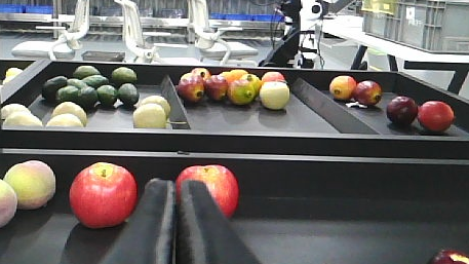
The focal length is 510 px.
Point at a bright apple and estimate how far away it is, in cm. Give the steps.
Location: (104, 188)
Endpoints: (69, 195), (137, 195)
Span in pixels = 137 - 69 = 68 px
Actual span ≈ 9.7 cm
Depth = focal length * actual span / span in pixels = 510 * 9.7 / 68 = 72.8 cm
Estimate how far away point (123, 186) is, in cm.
72.9
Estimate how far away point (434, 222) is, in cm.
79.8
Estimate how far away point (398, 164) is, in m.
0.860
